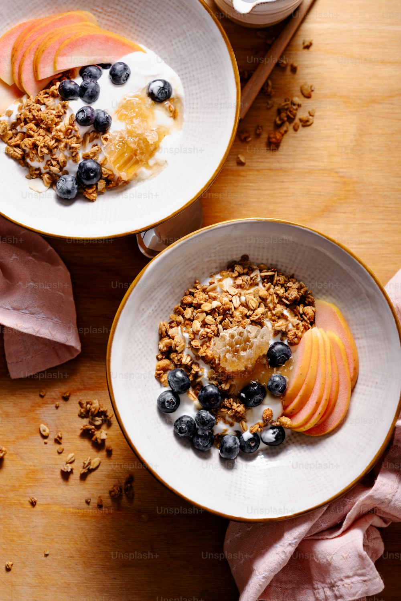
> How far does the honeycomb piece near (133, 137) extend at its longest? Reply in plain English.
Lengthwise, the honeycomb piece near (133, 137) comes in at around 5.4 cm.
> How far back from the lens is the sliced apple near (343, 390)? Reply in plain English.
The sliced apple near (343, 390) appears at a camera distance of 46.0 cm.
> Can you estimate how wide the honeycomb piece near (133, 137) actually is? Reply in plain English.
The width across the honeycomb piece near (133, 137) works out to 3.1 cm.
